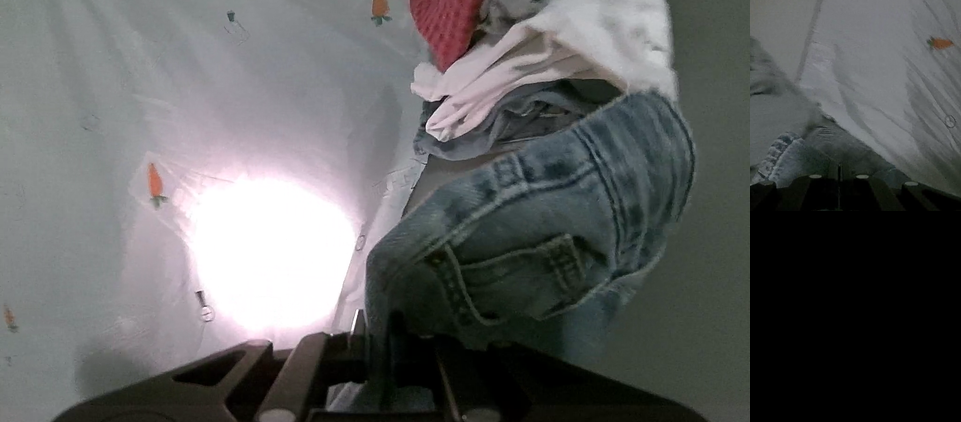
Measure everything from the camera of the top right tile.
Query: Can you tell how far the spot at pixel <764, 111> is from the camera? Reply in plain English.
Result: I'd estimate 32.7 centimetres.
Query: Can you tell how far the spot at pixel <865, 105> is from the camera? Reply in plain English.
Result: I'd estimate 56.4 centimetres.
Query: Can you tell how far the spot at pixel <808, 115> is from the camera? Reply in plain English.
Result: I'd estimate 40.6 centimetres.
